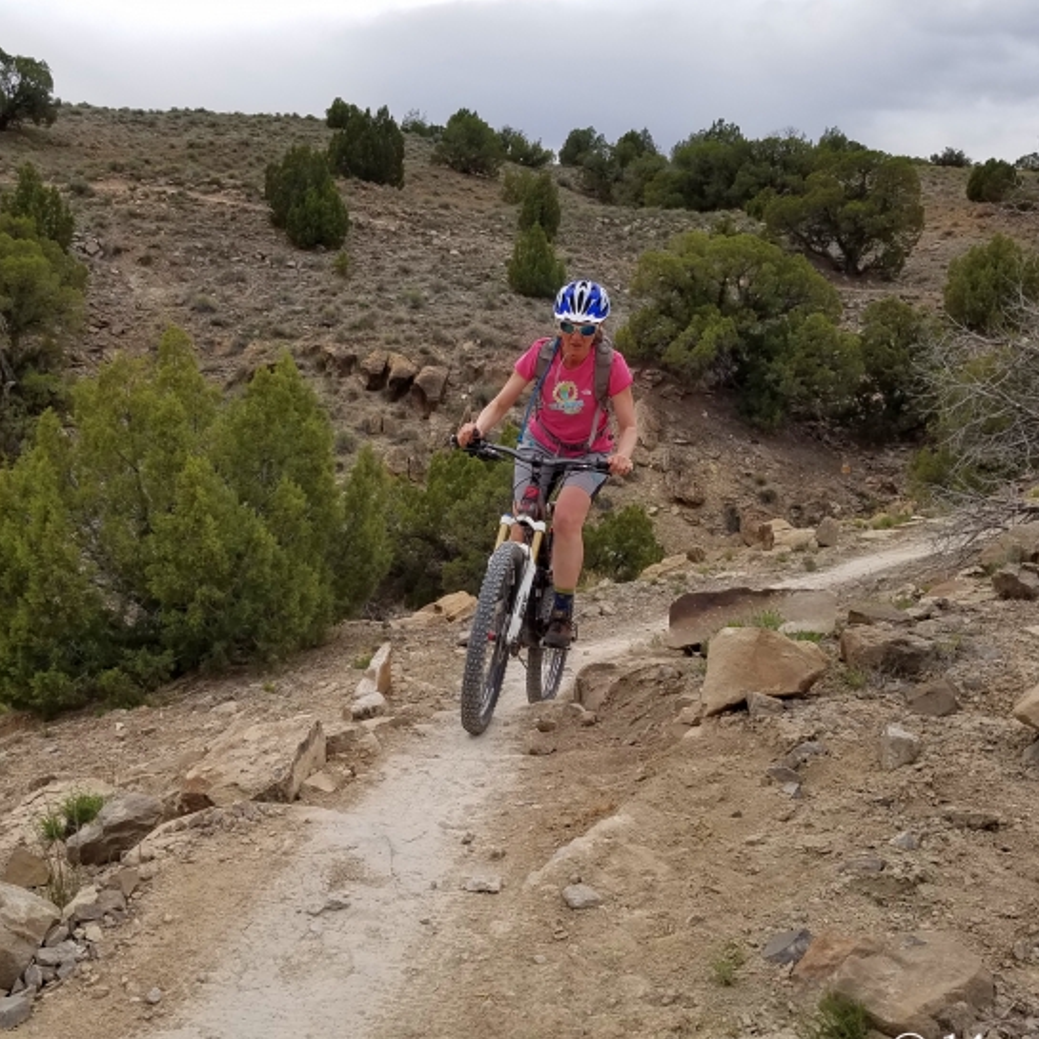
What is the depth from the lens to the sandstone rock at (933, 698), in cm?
482.0
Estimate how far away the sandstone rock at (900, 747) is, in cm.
435.9
